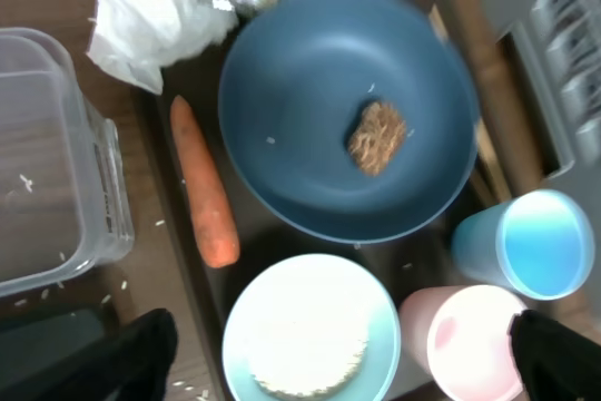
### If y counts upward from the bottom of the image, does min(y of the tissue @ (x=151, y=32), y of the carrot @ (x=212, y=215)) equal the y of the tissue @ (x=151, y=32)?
no

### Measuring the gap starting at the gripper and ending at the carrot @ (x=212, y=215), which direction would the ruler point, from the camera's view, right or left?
left

